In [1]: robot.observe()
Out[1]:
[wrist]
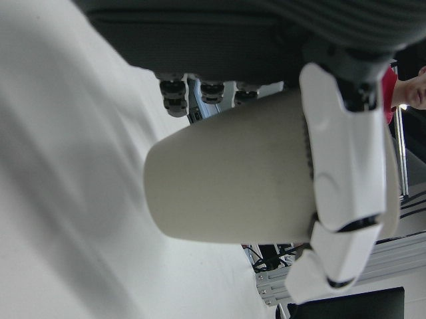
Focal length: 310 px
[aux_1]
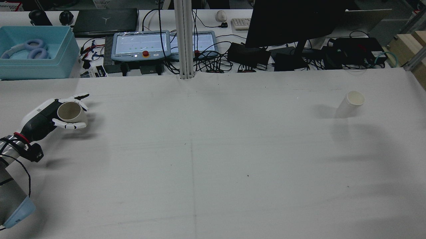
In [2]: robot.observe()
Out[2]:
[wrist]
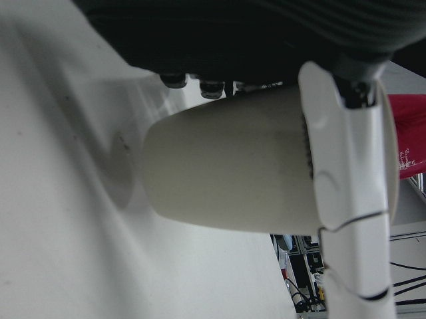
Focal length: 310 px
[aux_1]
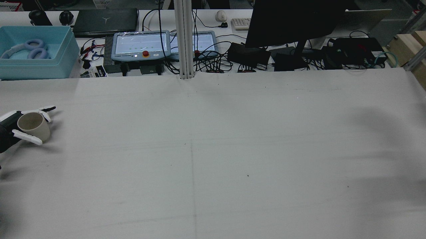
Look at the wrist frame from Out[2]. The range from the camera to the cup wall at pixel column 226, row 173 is 11.5cm.
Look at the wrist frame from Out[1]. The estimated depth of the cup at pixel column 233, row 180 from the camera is 11.1cm.
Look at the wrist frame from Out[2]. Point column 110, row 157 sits 16.2cm from the camera.
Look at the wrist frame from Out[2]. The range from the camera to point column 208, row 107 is 12.9cm.
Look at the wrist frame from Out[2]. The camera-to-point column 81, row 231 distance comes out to 13.1cm.
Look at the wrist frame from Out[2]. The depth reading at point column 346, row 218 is 8.0cm.
